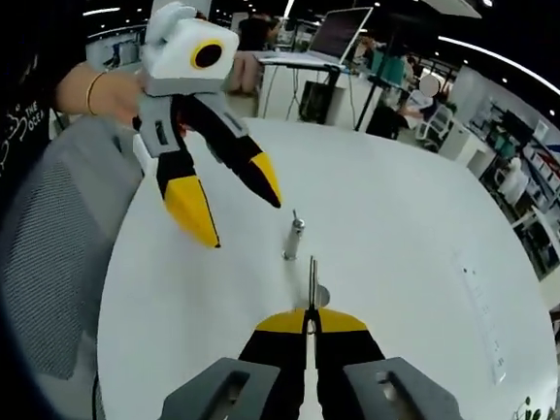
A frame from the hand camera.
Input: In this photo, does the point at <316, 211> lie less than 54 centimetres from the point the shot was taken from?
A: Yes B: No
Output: A
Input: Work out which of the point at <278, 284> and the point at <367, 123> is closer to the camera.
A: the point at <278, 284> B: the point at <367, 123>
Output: A
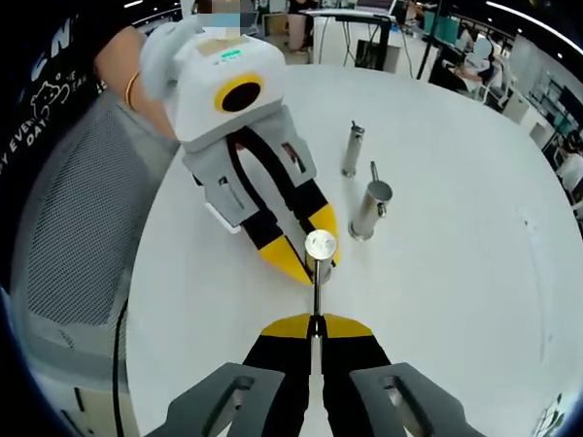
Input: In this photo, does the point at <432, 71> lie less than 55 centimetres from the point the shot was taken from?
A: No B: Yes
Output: A
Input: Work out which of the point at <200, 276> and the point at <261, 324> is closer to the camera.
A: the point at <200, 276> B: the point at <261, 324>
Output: B
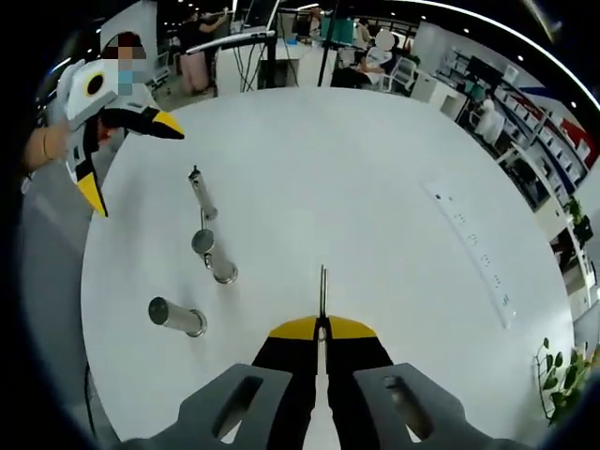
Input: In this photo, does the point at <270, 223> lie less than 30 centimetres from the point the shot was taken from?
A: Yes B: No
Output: A
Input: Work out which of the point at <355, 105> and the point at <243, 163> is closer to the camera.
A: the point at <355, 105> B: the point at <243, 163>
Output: B
